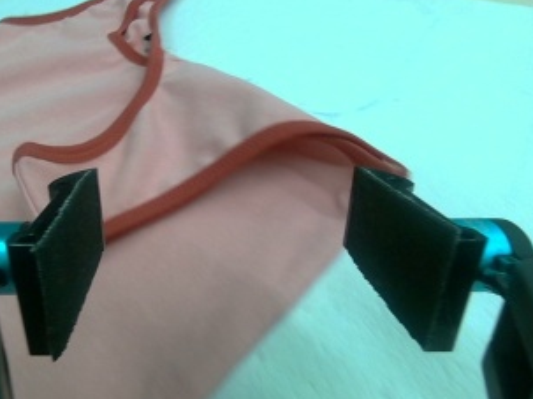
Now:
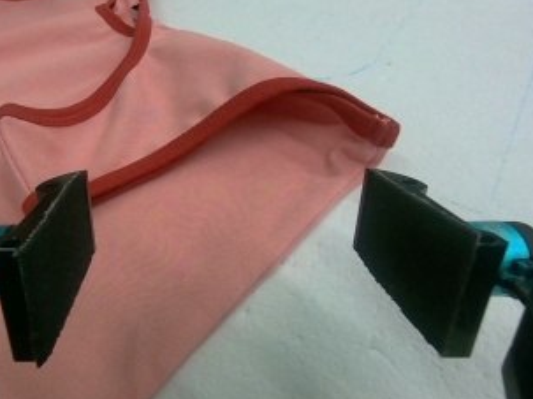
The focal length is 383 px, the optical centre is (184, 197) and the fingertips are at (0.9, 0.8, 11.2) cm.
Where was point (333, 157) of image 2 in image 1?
[342, 198]
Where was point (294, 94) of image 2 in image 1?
[306, 137]
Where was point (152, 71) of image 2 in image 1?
[164, 105]
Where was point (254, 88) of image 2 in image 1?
[266, 130]
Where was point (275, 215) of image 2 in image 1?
[286, 257]
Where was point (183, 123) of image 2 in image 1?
[196, 162]
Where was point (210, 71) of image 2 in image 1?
[222, 109]
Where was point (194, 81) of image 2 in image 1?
[207, 119]
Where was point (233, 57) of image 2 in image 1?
[245, 95]
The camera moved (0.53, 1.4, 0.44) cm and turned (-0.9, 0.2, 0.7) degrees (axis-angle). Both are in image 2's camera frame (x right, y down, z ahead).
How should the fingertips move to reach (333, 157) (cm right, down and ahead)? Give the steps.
Match in image 1: (342, 198)
Lens distortion: small
Without the rotation = (342, 198) rotated by (0.9, -0.2, -0.7) degrees = (340, 190)
Disparity in y = 190 - 157 = 33 px
Pixels from centre = 190 - 197 = -7 px
Depth = (focal length · move down - pixels from centre · move ahead) / disparity = (383 · 1.4 - (-7) · 0.44) / 33 = (536.2 - (-3.08)) / 33 = 539.28 / 33 = 16.3 cm
Right of the camera = (x - centre x) · depth / focal length = (333 - 184) · 16.3 / 383 = 6.3 cm
Down from the camera = (y - centre y) · depth / focal length = (157 - 197) · 16.3 / 383 = -1.7 cm
From the fingertips = (right, down, depth) - fingertips = (6.3, -1.7, 16.3) - (0.9, 0.8, 11.2) = (5.4, -2.5, 5.1) cm
Between the fingers? no
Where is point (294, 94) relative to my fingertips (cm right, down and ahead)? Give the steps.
Match in image 1: (306, 137)
Lens distortion: small
Without the rotation = (306, 137) rotated by (0.9, -0.2, -0.7) degrees = (304, 129)
Disparity in y = 129 - 94 = 35 px
Pixels from centre = 129 - 197 = -68 px
Depth = (focal length · move down - pixels from centre · move ahead) / disparity = (383 · 1.4 - (-68) · 0.44) / 35 = (536.2 - (-29.92)) / 35 = 566.12 / 35 = 16.2 cm
Right of the camera = (x - centre x) · depth / focal length = (294 - 184) · 16.2 / 383 = 4.7 cm
Down from the camera = (y - centre y) · depth / focal length = (94 - 197) · 16.2 / 383 = -4.4 cm
From the fingertips = (right, down, depth) - fingertips = (4.7, -4.4, 16.2) - (0.9, 0.8, 11.2) = (3.8, -5.2, 5.0) cm
Between the fingers? no
